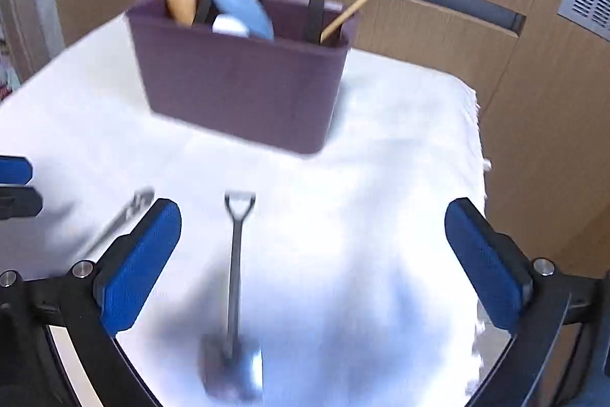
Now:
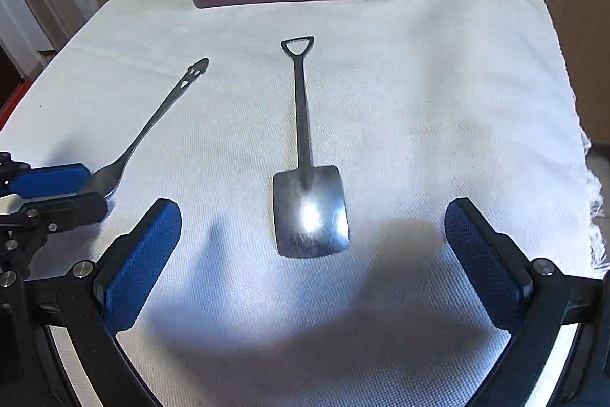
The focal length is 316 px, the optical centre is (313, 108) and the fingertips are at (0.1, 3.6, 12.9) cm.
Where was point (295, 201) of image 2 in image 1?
[222, 361]
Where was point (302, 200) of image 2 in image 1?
[228, 361]
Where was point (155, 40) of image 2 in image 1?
[105, 138]
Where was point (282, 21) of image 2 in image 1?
[229, 162]
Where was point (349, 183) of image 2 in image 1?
[267, 352]
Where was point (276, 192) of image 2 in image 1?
[204, 348]
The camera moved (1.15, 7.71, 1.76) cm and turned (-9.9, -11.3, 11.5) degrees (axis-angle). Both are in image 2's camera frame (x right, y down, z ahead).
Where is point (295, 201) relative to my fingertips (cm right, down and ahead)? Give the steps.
Same point in image 1: (222, 361)
Lens distortion: too large to triangulate
Depth by eye ≈ 14.0 cm
Right of the camera ≈ -0.8 cm
Down from the camera ≈ 4.3 cm
From the fingertips = (right, down, depth) - fingertips = (-0.8, 4.3, 14.0) - (0.1, 3.6, 12.9) = (-0.9, 0.7, 1.1) cm
Between the fingers? maybe
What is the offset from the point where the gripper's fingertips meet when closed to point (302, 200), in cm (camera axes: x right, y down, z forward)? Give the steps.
Same point in image 1: (228, 361)
Lens distortion: too large to triangulate
Depth by eye ≈ 14.0 cm
Right of the camera = (x - centre x) · depth / focal length = (302 - 313) · 14.0 / 316 = -0.5 cm
Down from the camera = (y - centre y) · depth / focal length = (200 - 108) · 14.0 / 316 = 4.1 cm
From the fingertips = (right, down, depth) - fingertips = (-0.5, 4.1, 14.0) - (0.1, 3.6, 12.9) = (-0.6, 0.5, 1.1) cm
Between the fingers? maybe
